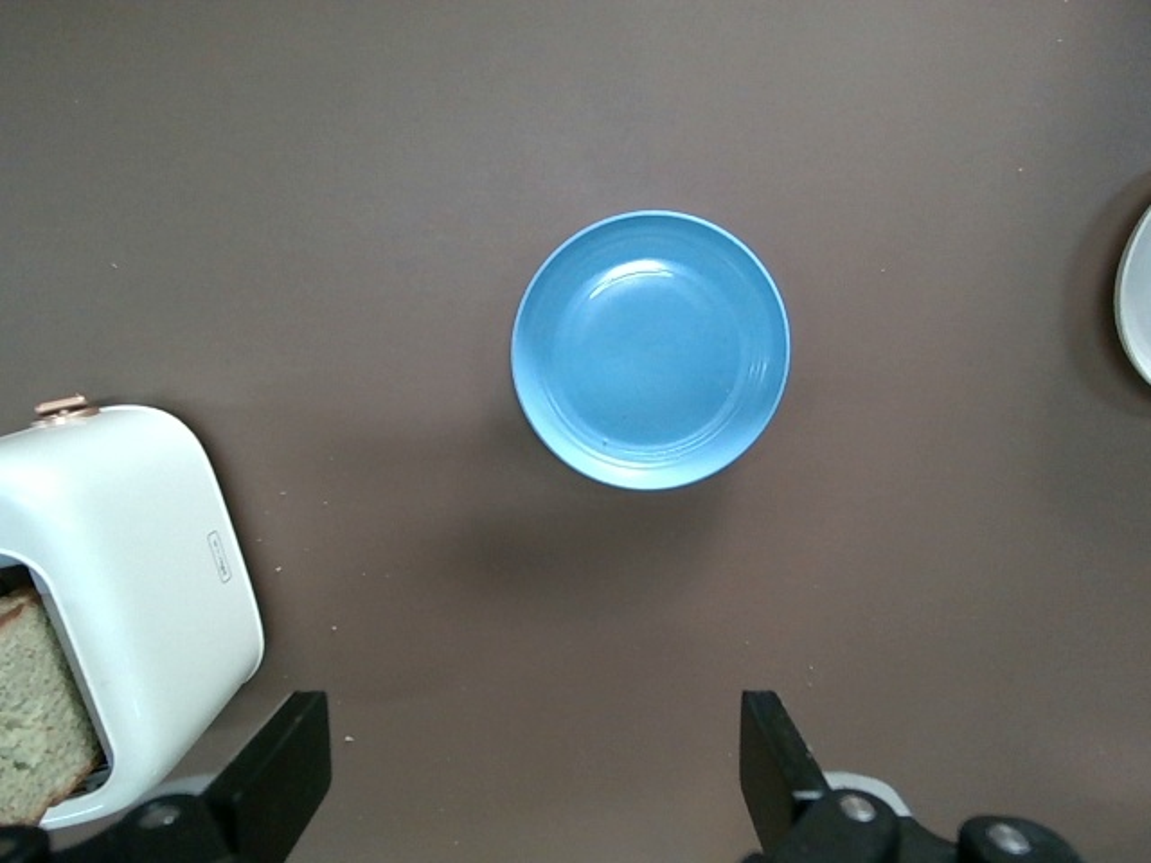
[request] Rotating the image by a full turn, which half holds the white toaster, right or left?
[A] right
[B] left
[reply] [B]
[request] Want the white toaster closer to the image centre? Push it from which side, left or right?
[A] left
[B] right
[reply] [A]
